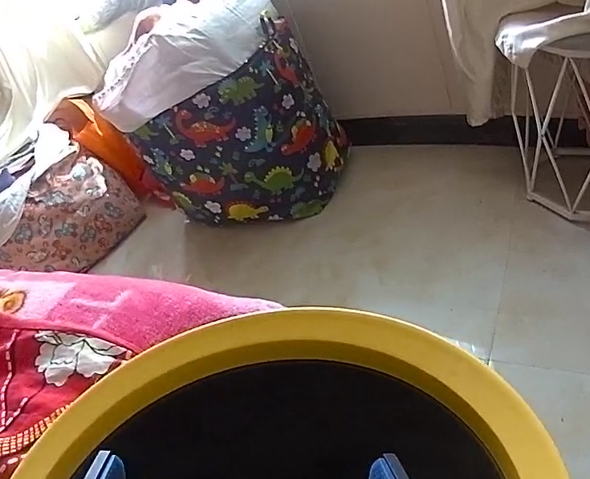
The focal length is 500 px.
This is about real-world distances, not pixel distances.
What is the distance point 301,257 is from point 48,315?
2.808 feet

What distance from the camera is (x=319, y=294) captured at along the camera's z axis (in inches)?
42.43

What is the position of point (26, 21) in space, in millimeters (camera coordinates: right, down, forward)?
(-946, -867, 1507)

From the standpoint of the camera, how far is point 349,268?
1118 mm

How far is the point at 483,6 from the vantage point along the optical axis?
3.175 feet

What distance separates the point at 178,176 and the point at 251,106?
0.979ft

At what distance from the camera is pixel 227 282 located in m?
1.211

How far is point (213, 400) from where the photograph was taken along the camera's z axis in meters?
0.266

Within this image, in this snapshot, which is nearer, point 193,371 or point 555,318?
point 193,371

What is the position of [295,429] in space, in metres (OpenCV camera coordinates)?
(0.001, 0.110, 0.273)

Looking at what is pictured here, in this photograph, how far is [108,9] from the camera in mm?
1543

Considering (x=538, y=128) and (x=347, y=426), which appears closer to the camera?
(x=347, y=426)

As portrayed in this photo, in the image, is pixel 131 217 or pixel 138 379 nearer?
pixel 138 379

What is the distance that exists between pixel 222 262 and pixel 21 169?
2.414ft

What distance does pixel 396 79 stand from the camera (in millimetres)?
1354

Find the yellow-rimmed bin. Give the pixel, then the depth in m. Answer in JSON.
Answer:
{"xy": [532, 424], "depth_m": 0.167}

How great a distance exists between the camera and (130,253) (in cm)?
147.9

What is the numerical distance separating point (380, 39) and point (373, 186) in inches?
16.58
